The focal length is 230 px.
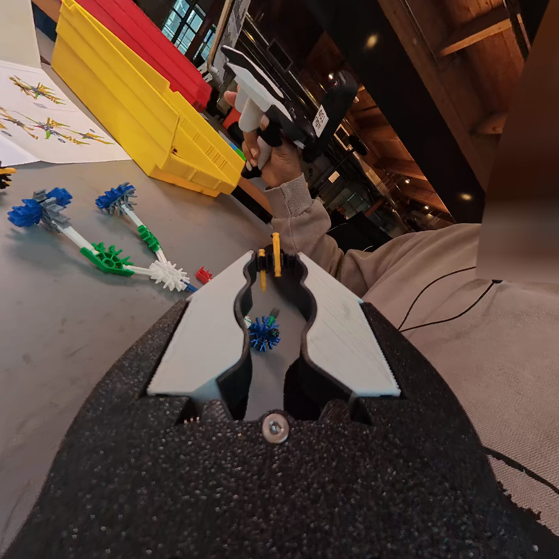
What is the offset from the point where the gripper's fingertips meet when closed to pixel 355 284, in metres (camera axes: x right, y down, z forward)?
(0.147, 0.024, 0.301)

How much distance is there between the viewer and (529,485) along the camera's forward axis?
15.2 centimetres

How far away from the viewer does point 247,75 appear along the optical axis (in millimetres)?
282

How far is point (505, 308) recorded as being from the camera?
235 mm

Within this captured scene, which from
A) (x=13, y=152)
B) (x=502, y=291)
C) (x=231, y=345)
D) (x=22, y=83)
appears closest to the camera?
(x=231, y=345)

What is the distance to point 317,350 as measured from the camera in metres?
0.07

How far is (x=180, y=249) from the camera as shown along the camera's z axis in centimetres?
28.6

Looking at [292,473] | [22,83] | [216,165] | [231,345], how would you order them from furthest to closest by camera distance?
[216,165]
[22,83]
[231,345]
[292,473]

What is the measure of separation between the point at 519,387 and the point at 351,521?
236mm

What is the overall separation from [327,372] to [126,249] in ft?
0.75

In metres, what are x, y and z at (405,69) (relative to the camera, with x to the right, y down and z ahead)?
(1.729, -2.891, 3.228)

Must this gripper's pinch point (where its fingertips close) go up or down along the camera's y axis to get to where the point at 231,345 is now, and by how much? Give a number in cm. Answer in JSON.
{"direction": "down", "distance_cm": 3.6}

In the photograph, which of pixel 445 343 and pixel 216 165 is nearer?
pixel 445 343

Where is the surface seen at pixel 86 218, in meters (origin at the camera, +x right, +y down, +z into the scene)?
(-0.176, -0.056, 0.214)

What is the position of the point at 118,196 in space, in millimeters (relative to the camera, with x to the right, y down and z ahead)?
(-159, -82, 232)

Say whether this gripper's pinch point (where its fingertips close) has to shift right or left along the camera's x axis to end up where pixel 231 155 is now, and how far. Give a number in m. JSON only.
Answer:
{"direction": "left", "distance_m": 0.106}

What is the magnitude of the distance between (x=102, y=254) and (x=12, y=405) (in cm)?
11.1

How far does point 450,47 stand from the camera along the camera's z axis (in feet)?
9.26

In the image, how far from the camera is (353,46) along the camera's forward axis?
3.11m

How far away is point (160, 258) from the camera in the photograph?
0.24 m

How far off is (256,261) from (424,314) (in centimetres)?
24.7

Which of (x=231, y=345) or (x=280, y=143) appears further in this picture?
(x=280, y=143)

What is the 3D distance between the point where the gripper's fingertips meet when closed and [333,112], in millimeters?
313

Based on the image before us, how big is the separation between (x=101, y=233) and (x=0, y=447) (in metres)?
0.17

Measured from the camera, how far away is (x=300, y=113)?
37.1cm

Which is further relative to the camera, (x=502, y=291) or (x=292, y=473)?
(x=502, y=291)

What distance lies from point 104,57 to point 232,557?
53.6 centimetres
